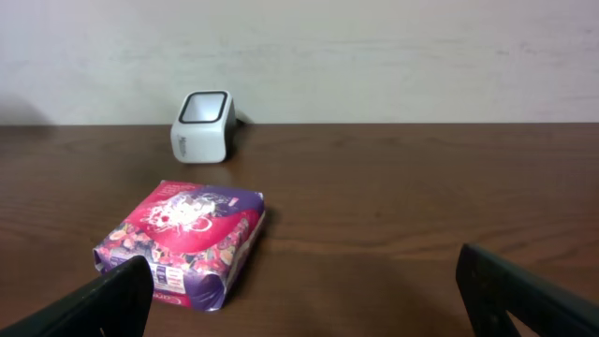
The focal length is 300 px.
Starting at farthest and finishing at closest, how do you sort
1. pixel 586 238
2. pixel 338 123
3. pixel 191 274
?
1. pixel 338 123
2. pixel 586 238
3. pixel 191 274

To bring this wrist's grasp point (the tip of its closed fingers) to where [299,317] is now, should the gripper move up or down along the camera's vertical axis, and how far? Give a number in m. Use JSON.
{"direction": "down", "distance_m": 0.092}

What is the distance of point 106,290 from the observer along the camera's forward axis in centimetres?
7.4

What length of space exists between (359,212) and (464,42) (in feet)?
1.16

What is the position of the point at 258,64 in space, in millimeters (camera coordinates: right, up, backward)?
(-69, 187, -551)

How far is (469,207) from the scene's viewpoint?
0.36 meters

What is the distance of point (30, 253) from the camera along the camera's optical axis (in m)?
0.34

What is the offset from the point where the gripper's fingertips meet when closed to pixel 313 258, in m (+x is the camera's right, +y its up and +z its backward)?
(0.017, -0.058, -0.215)

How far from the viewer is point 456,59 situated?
511 mm

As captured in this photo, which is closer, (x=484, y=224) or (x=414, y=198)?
(x=484, y=224)

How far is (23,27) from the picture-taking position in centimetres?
56.5

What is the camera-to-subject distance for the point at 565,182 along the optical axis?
1.290 feet

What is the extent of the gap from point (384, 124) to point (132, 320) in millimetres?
548

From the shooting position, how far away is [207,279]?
0.788 feet

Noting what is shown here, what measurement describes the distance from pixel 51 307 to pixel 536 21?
0.65 meters

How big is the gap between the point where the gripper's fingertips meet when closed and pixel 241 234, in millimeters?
193

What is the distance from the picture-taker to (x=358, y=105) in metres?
0.57

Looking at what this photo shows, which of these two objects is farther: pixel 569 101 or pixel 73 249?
pixel 569 101

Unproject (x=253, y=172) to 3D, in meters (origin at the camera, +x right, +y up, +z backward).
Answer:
(-0.066, -0.008, -0.460)

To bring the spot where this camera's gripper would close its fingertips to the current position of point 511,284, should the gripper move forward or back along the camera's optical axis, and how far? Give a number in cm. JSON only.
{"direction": "back", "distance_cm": 2.3}

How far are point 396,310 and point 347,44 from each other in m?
0.42

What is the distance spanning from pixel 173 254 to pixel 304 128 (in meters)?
0.38

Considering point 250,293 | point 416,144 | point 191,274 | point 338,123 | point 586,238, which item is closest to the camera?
point 191,274

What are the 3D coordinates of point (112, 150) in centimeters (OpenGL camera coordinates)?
(-33.5, 3.1, -55.0)

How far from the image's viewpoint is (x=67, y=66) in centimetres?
59.5

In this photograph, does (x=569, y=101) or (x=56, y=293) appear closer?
(x=56, y=293)

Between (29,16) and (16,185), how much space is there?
1.062 ft
